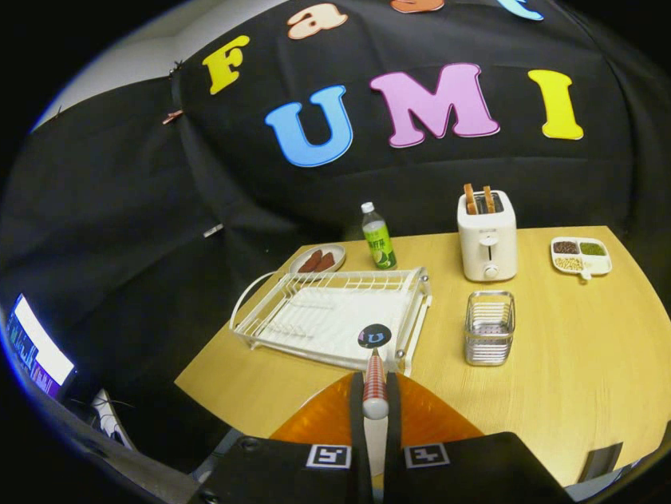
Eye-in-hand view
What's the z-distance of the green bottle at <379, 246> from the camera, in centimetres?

about 65.1 cm

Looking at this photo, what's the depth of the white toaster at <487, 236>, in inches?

about 17.7 in

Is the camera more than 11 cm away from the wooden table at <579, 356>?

yes

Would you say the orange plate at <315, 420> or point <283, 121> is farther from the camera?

point <283, 121>

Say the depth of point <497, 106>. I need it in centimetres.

about 54.3 cm

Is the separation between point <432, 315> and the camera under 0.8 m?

yes

